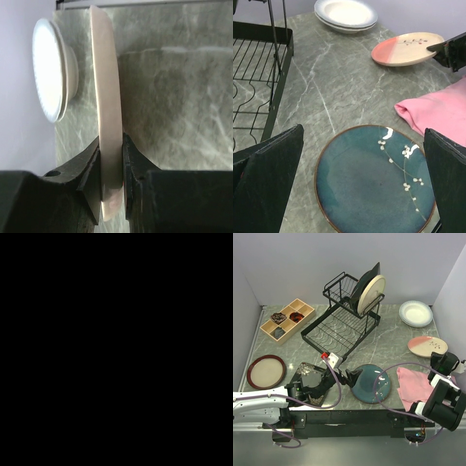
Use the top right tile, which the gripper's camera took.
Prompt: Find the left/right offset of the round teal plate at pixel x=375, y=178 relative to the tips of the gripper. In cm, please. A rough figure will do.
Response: right: 1cm

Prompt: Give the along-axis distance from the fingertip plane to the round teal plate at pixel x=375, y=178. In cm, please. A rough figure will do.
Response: 6cm

